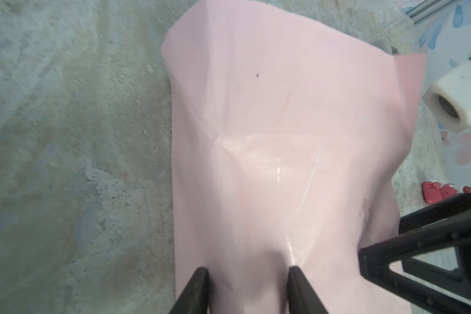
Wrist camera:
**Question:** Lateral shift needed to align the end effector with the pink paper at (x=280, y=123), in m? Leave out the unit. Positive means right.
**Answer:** 0.014

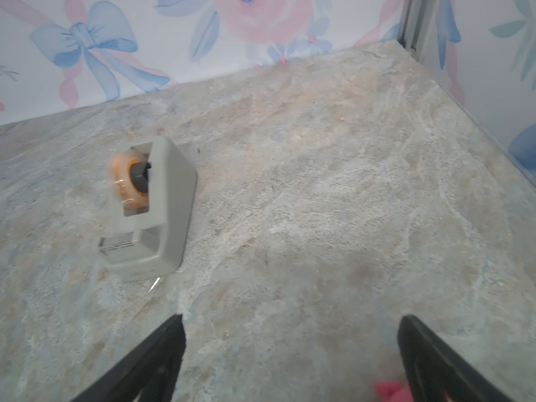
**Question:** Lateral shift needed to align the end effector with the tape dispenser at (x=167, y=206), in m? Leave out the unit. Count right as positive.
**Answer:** -0.104

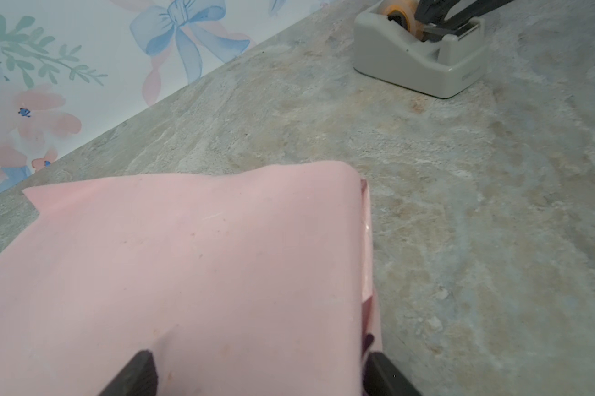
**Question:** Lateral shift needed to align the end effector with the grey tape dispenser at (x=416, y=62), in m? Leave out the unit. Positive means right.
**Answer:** 0.137

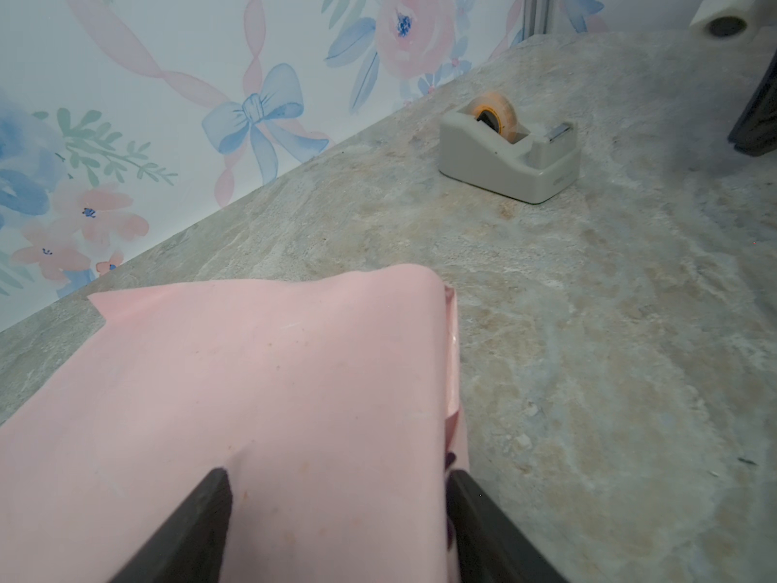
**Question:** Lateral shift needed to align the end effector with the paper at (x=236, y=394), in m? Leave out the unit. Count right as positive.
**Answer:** -0.038

